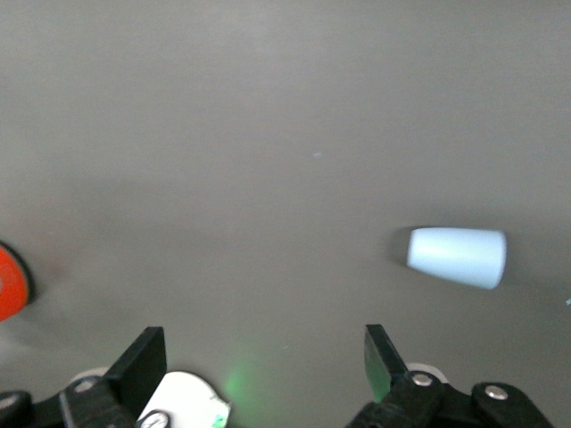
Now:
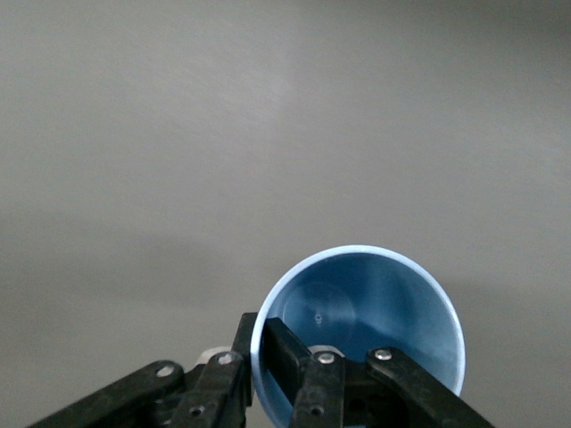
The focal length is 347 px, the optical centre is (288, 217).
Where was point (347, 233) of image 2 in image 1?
[294, 128]
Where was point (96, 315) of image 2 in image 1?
[139, 209]
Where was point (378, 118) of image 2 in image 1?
[305, 31]
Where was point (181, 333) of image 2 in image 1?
[193, 217]
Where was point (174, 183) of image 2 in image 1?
[169, 108]
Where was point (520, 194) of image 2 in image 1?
[429, 77]
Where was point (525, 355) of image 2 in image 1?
[447, 212]
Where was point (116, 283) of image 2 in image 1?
[146, 186]
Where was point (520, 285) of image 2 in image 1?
[437, 155]
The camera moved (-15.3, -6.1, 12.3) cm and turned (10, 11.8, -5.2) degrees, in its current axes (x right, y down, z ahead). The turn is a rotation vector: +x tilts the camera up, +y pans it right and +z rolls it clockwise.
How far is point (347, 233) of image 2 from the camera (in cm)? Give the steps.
Match in image 1: (294, 128)
Lens distortion: small
With the camera's turn undone = (294, 128) rotated by (-10, -11.8, 5.2) degrees = (228, 187)
Shift in x = 228 - 347 = -119 px
Pixels from centre = 228 - 288 = -60 px
Depth = (focal length * move right - pixels from centre * move ahead) / shift = (347 * (-15.3) - (-60) * 12.3) / (-119) = (-5309.1 - (-738)) / (-119) = -4571.1 / (-119) = 38.4 cm
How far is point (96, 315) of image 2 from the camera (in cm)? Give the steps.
Match in image 1: (139, 209)
Lens distortion: small
With the camera's turn undone = (139, 209) rotated by (-10, -11.8, 5.2) degrees = (42, 254)
Shift in y = 254 - 315 = -61 px
Pixels from centre = 254 - 217 = 37 px
Depth = (focal length * move down - pixels from centre * move ahead) / shift = (347 * (-6.1) - 37 * 12.3) / (-61) = (-2116.7 - 455.1) / (-61) = -2571.8 / (-61) = 42.2 cm
